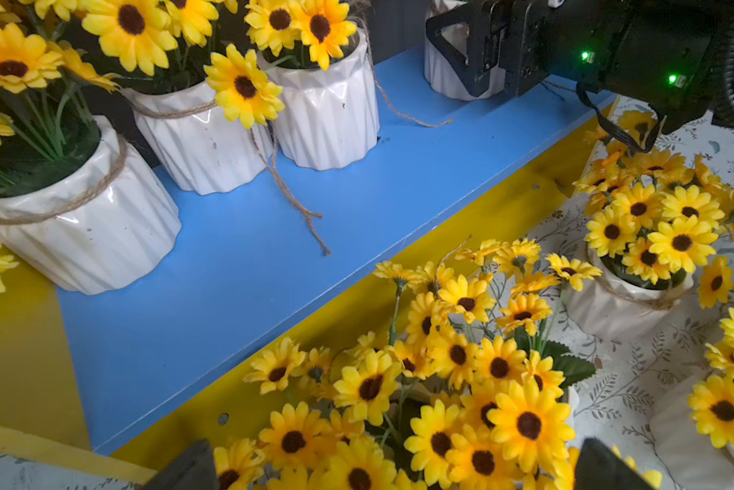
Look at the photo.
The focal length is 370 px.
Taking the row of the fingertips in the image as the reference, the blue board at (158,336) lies above it.
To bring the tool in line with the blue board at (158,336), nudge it left.
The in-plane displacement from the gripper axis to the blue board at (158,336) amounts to 15.0 cm to the left and 6.5 cm down.
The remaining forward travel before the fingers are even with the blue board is 12.3 cm.
